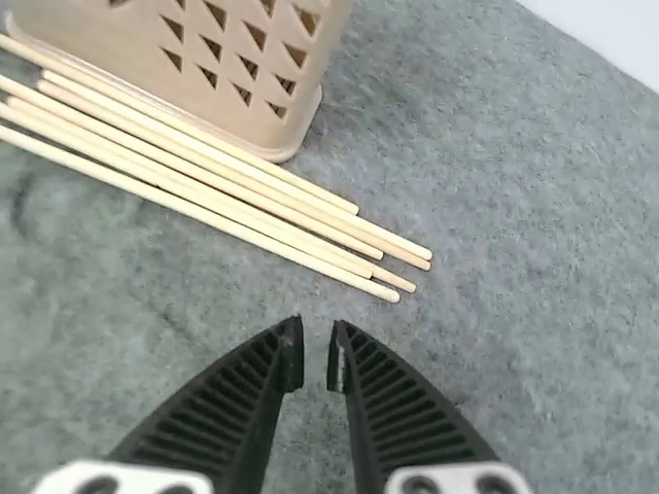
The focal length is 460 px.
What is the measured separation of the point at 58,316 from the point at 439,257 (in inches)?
6.54

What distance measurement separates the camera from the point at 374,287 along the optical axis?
21.1 cm

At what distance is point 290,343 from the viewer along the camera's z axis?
115 mm

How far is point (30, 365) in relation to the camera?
0.158 m

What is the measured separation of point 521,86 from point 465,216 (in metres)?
0.128

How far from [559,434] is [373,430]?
16.5cm

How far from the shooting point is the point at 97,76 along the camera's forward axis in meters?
0.200

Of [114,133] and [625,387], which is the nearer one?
[114,133]

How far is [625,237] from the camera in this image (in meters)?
0.287

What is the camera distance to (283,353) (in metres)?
0.114

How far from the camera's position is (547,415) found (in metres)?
0.216

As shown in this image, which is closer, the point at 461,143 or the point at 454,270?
the point at 454,270

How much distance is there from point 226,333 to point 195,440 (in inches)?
4.08

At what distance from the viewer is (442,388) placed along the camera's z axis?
205 millimetres

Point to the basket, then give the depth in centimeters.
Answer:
(197, 46), 18.1 centimeters

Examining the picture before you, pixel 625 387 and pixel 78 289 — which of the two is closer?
pixel 78 289

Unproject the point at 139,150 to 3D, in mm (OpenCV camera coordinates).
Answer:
(-86, -42, 200)

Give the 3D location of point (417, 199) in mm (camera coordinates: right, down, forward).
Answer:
(41, -26, 245)
